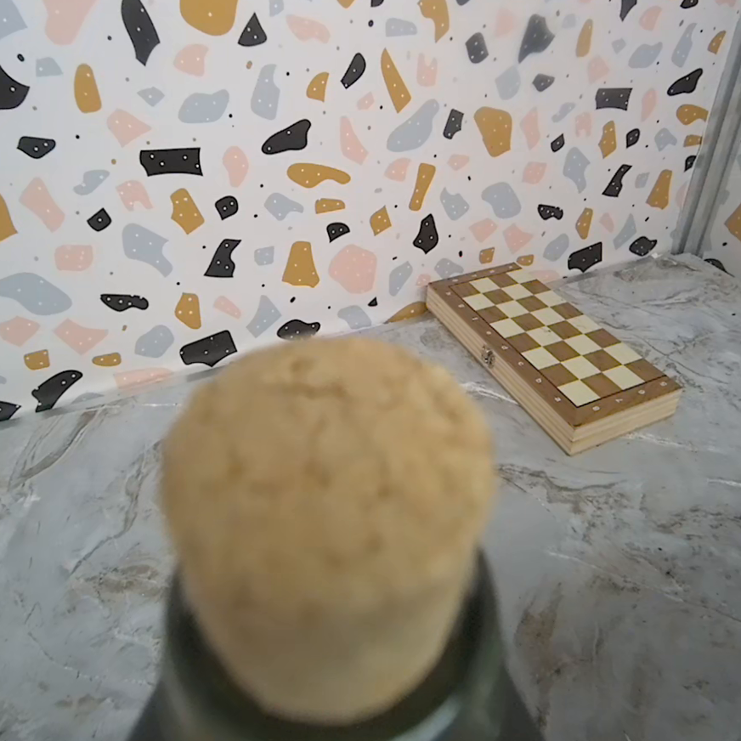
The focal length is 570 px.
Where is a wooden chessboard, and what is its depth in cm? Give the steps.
Position in the image: (579, 379)
Endpoints: (444, 280), (636, 428)
Span in the image = √((636 - 444)² + (428 - 280)²) = 242 px
Physical span ≈ 24.1 cm
Distance from the camera = focal length × physical span / span in the image = 570 × 24.1 / 242 = 56.8 cm
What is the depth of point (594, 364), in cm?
53.4
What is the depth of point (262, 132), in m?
0.527
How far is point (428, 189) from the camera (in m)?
0.620
